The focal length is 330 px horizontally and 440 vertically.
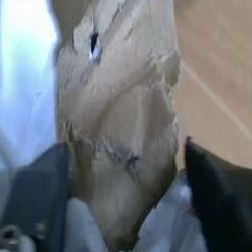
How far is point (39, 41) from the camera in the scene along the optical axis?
0.139 meters

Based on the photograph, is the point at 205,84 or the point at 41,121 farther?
the point at 205,84

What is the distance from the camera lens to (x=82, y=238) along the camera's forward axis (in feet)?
0.398

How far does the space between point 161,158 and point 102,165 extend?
0.025 m

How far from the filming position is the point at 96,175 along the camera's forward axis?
5.32 inches

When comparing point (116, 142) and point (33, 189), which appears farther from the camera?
point (116, 142)

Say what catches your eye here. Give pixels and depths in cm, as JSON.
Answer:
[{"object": "crumpled brown-and-silver wrapper", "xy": [112, 90], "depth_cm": 14.5}]

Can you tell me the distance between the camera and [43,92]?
13.6 centimetres

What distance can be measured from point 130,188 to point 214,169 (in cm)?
3.5

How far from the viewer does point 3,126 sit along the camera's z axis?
125 mm

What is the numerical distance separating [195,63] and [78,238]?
0.110 metres

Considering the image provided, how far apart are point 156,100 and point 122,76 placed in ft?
0.055

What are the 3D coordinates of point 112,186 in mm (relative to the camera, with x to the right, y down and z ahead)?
(-6, 19, 135)

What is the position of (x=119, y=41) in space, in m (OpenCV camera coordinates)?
(-0.003, -0.028, 0.148)

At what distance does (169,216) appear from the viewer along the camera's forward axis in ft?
0.420

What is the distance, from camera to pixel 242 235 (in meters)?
0.097

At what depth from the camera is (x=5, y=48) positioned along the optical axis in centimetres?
13.1
